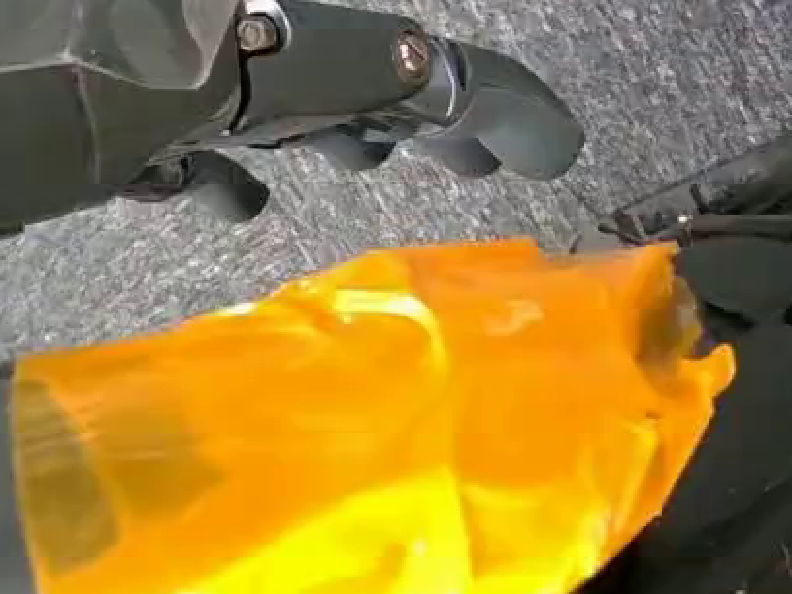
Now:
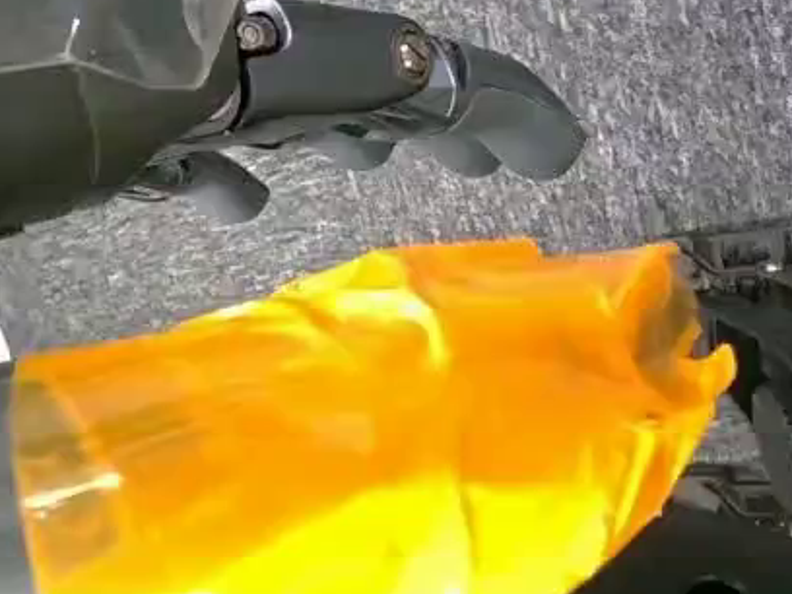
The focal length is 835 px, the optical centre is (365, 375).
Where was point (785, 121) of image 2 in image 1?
[662, 89]
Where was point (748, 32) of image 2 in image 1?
[604, 23]
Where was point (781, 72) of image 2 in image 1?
[644, 49]
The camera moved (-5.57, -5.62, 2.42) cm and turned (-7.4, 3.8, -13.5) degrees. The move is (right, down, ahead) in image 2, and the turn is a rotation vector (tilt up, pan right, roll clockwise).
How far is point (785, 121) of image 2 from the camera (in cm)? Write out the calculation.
In image 1: (662, 89)
Lens distortion: small
Corrected for the turn = (662, 89) rotated by (7.4, -3.8, 13.5) degrees = (686, 47)
Shift in x = 686 − 785 = -99 px
Pixels from centre = 686 − 365 = 321 px
Depth = (focal length × move right − pixels from centre × move ahead) / shift = (835 × (-5.57) − 321 × 2.42) / (-99) = (-4650.95 − 776.82) / (-99) = -5427.77 / (-99) = 54.8 cm
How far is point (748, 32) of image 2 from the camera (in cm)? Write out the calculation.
In image 1: (604, 23)
Lens distortion: small
Corrected for the turn = (604, 23) rotated by (7.4, -3.8, 13.5) degrees = (649, -38)
Shift in x = 649 − 748 = -99 px
Pixels from centre = 649 − 365 = 284 px
Depth = (focal length × move right − pixels from centre × move ahead) / shift = (835 × (-5.57) − 284 × 2.42) / (-99) = (-4650.95 − 687.28) / (-99) = -5338.23 / (-99) = 53.9 cm
